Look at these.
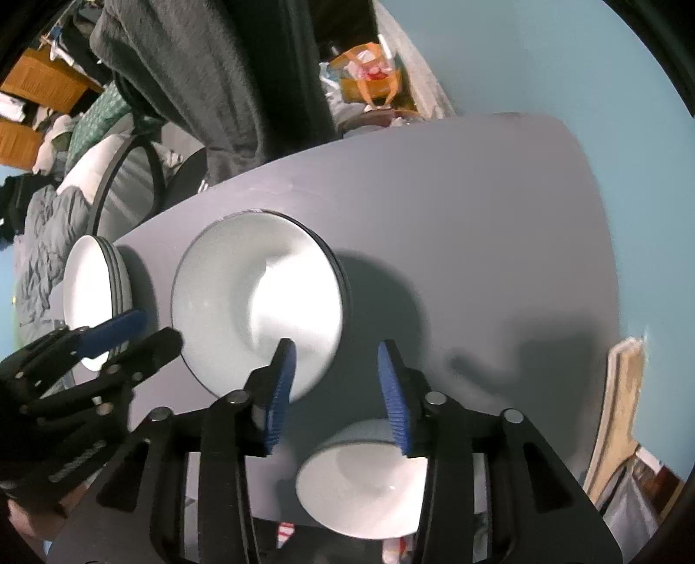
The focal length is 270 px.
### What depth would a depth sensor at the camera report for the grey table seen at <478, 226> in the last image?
175 mm

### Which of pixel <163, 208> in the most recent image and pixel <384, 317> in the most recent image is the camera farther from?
Pixel <163, 208> in the most recent image

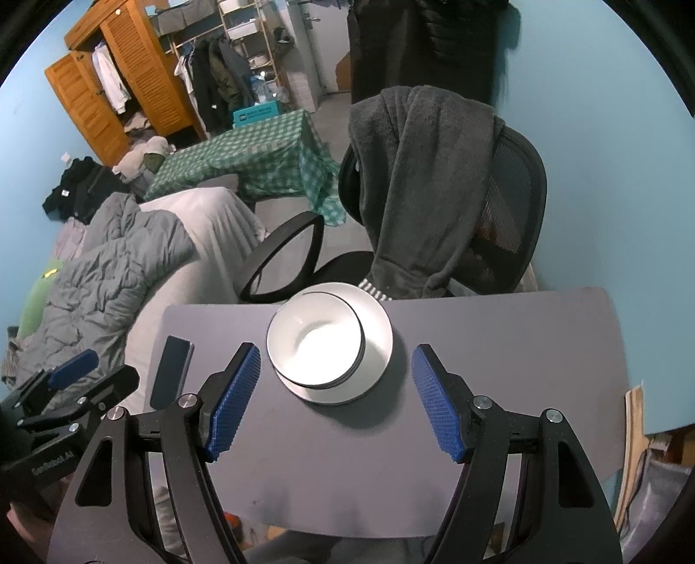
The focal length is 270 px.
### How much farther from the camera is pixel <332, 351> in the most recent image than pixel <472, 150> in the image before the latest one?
82 mm

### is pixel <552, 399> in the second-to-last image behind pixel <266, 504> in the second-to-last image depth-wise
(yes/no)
No

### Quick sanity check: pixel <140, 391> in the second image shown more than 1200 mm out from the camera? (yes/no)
No

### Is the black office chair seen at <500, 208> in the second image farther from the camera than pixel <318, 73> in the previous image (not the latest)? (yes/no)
Yes

